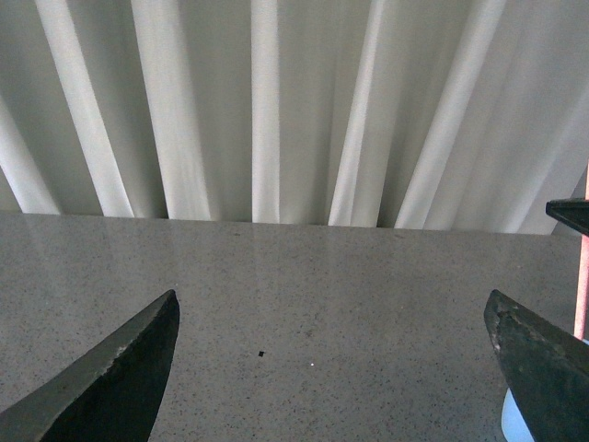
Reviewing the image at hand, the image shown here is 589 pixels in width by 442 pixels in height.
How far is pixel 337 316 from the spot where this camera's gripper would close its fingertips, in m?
0.38

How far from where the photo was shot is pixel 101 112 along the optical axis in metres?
0.53

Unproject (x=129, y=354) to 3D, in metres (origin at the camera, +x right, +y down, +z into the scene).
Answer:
(-0.033, 0.026, 0.073)

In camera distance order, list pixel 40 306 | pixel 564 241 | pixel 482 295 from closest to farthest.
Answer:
pixel 40 306 → pixel 482 295 → pixel 564 241

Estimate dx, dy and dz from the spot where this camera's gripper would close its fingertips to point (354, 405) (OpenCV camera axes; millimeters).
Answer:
(52, 158, 264)

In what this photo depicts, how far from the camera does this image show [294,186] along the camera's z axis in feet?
2.02

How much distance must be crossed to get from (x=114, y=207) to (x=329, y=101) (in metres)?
0.41

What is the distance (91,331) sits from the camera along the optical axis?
0.43 metres

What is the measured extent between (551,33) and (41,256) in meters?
0.79

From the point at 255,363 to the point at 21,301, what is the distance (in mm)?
324

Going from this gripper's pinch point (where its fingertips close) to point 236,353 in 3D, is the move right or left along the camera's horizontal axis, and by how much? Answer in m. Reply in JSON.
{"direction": "left", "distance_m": 0.074}

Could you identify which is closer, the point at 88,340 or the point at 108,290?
the point at 88,340

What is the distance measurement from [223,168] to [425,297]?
14.98 inches

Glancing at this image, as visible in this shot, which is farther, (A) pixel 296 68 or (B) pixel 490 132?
(B) pixel 490 132

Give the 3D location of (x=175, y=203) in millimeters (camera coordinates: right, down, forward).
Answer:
(-208, -40, 642)

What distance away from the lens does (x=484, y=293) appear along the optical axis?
0.51m

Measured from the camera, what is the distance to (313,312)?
0.47 meters

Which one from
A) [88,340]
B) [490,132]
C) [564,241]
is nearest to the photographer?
[88,340]

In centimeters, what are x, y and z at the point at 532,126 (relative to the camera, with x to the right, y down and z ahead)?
(36.5, -15.3, 55.7)

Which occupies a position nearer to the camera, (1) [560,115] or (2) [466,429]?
(2) [466,429]

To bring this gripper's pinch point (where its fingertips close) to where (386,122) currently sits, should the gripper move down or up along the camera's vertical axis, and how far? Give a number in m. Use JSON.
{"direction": "up", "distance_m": 0.173}

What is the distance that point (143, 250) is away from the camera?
576 millimetres

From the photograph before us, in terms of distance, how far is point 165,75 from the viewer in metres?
0.51

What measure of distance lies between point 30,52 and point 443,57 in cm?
60.1

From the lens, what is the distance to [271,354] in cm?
41.5

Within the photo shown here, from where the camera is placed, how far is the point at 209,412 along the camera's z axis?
0.36 m

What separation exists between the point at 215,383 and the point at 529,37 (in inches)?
23.09
